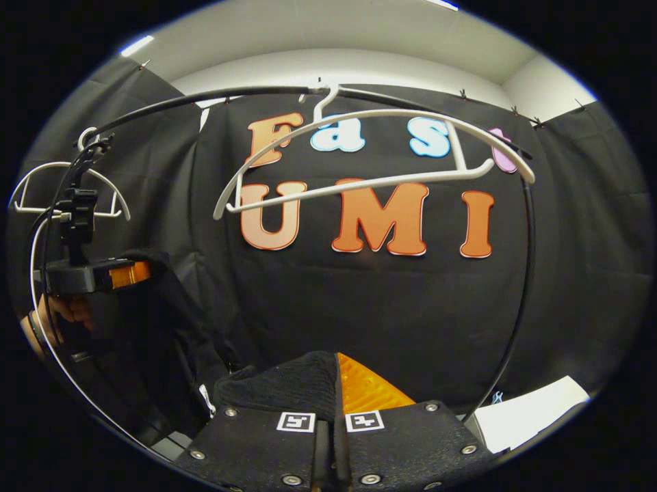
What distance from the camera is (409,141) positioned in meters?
0.838

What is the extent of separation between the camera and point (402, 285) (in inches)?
32.12

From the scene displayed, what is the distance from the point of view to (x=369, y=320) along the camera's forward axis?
0.821 metres

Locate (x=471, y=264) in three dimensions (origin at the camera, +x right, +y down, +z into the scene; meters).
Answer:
(0.592, 0.084, 0.767)

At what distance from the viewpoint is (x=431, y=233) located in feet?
2.688

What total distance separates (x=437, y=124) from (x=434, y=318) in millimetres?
985

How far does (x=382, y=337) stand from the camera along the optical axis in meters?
0.798

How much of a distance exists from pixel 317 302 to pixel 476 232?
0.762 metres

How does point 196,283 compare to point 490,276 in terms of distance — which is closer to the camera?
point 490,276

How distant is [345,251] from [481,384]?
103.0cm

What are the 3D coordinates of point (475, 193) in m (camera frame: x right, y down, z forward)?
(0.650, -0.267, 0.787)

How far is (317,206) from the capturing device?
3.040 feet

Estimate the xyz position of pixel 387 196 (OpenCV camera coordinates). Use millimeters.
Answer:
(247, -238, 880)

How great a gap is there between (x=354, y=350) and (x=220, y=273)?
0.757 meters

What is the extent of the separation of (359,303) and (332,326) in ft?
0.529

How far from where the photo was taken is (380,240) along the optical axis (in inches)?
33.88

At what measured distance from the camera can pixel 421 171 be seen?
83.0cm

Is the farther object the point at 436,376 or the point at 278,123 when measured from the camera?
the point at 278,123

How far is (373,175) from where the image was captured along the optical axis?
2.892 ft

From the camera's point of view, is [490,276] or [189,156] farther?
[189,156]

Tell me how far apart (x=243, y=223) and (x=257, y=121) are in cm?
62.1
